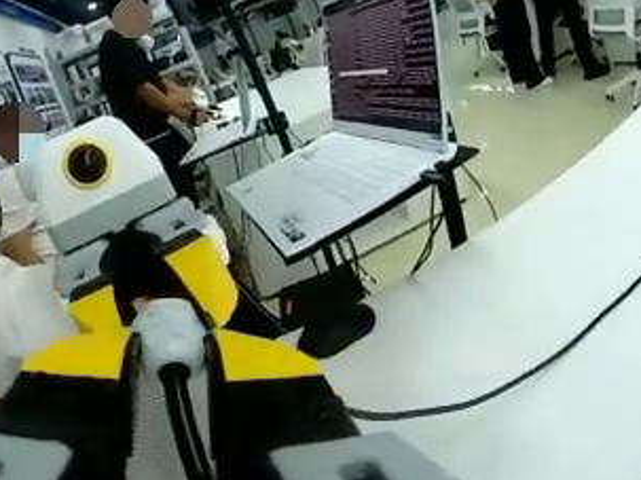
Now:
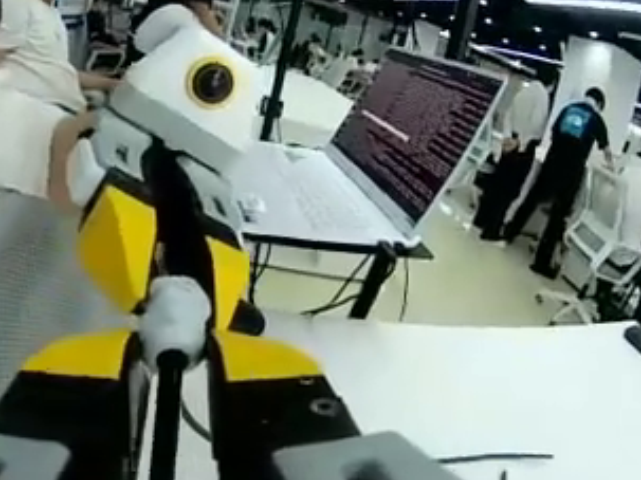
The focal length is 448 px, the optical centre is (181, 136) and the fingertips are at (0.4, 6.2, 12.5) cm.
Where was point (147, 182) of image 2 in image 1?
[104, 272]
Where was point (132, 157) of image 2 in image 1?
[90, 267]
